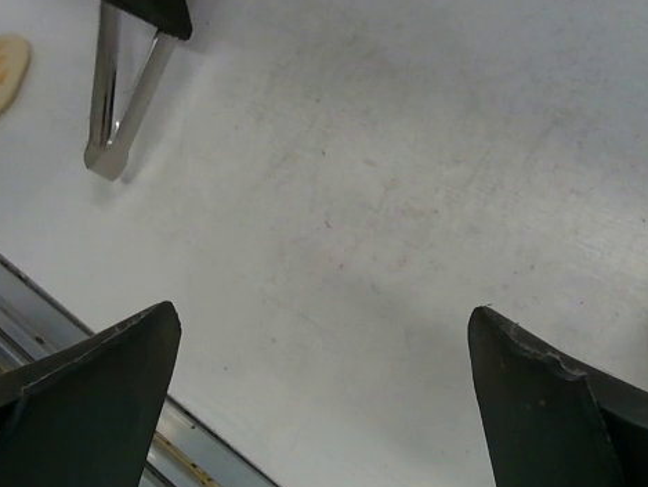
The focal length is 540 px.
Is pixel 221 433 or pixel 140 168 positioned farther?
pixel 140 168

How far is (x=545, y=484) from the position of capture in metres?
0.093

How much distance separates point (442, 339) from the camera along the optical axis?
0.323 m

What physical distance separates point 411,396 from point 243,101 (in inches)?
10.50

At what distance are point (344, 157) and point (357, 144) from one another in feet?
0.042

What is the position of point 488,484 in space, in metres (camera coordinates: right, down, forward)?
(0.090, 0.132, 0.287)

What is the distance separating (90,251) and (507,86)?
0.339 metres

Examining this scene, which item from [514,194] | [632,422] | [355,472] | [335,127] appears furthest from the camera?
[335,127]

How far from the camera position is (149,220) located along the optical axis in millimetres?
428

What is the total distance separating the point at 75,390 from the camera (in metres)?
0.095

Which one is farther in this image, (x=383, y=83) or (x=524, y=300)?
(x=383, y=83)

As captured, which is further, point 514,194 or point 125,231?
point 125,231

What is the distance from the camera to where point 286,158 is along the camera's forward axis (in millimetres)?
408

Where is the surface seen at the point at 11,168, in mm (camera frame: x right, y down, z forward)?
(-284, -68, 501)

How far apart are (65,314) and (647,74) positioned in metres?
0.449

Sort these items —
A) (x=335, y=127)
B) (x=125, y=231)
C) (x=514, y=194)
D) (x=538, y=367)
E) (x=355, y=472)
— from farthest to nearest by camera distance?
1. (x=125, y=231)
2. (x=335, y=127)
3. (x=514, y=194)
4. (x=355, y=472)
5. (x=538, y=367)

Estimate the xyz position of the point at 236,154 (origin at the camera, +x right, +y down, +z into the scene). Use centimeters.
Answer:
(-6.7, -6.9, 42.5)

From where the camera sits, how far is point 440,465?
29.8cm

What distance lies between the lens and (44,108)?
20.35 inches

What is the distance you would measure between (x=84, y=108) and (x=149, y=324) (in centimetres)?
43.1

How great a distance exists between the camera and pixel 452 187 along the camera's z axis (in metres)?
0.358

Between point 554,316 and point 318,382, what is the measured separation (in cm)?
14.8

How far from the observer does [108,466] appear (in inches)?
4.28
